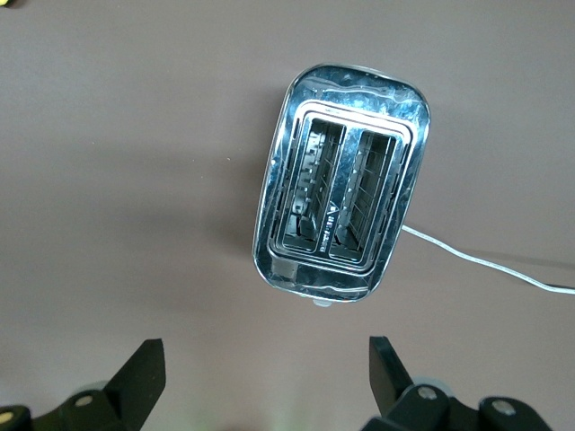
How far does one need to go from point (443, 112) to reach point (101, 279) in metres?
0.607

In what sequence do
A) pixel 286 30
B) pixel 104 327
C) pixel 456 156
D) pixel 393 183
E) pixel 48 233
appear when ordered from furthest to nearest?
pixel 104 327
pixel 48 233
pixel 456 156
pixel 286 30
pixel 393 183

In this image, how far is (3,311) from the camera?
597 mm

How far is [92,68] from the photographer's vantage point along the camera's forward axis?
0.503 m

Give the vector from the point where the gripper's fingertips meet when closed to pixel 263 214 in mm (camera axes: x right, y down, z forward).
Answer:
(-17, -63, 206)

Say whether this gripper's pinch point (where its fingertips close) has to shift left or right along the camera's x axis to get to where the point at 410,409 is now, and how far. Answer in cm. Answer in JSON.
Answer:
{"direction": "right", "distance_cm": 4.5}

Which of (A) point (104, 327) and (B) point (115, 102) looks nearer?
(B) point (115, 102)

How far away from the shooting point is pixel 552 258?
1.835 ft

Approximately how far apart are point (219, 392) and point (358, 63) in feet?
1.985

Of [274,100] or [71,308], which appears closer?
[274,100]

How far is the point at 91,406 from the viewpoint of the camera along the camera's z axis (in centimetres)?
10.1

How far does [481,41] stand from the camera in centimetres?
48.6

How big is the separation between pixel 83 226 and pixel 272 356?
38.7 centimetres

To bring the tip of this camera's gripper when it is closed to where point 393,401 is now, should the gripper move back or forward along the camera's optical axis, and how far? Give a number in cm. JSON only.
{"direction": "back", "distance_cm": 4.8}

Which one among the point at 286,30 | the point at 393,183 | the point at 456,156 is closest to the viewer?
the point at 393,183

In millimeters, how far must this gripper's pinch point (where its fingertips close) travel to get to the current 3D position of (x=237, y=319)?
455

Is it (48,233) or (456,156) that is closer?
(456,156)

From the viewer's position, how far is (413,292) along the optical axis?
57.8 centimetres

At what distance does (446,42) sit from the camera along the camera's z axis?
0.487 metres

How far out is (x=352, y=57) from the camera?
1.619 feet

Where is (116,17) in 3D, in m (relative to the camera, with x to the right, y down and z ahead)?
(-0.245, -0.282, 0.486)

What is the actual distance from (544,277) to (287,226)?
46.7 centimetres

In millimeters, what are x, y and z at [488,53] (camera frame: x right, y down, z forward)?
(282, -232, 489)

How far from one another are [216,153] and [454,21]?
0.387m

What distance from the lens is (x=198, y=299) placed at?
588mm

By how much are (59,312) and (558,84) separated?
34.22 inches

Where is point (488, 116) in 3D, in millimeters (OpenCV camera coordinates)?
(293, -149, 509)
